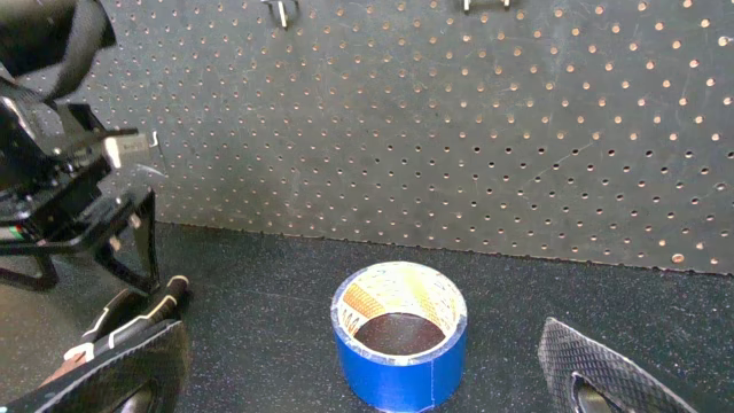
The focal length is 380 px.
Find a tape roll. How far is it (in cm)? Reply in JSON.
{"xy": [404, 383], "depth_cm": 22.3}
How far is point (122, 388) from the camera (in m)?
0.070
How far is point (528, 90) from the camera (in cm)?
30.3
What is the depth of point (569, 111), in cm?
30.2
